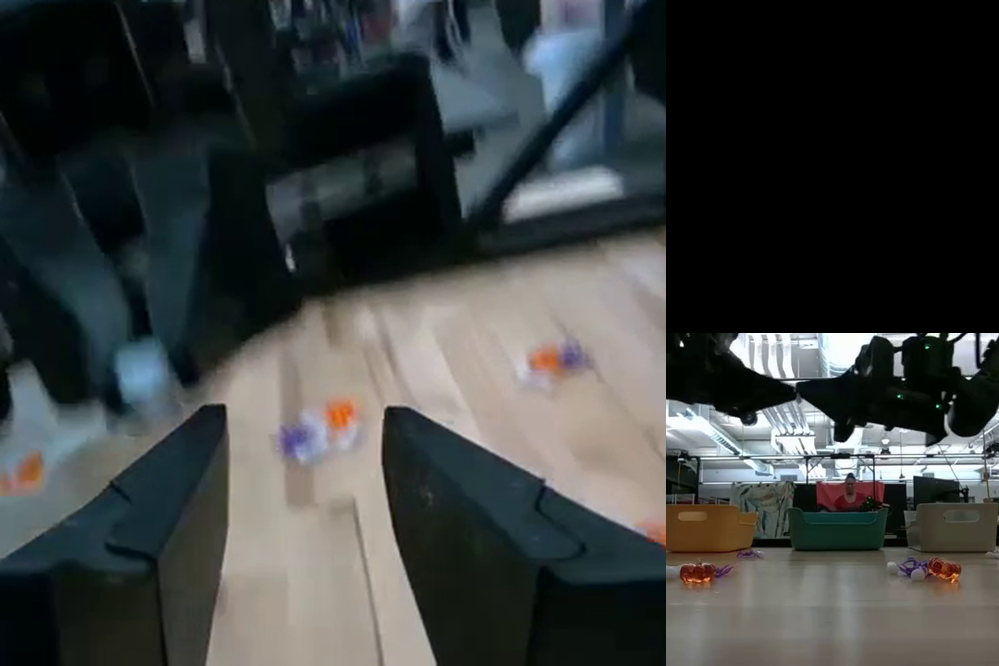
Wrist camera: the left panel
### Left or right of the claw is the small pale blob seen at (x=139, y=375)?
Left for the small pale blob seen at (x=139, y=375).

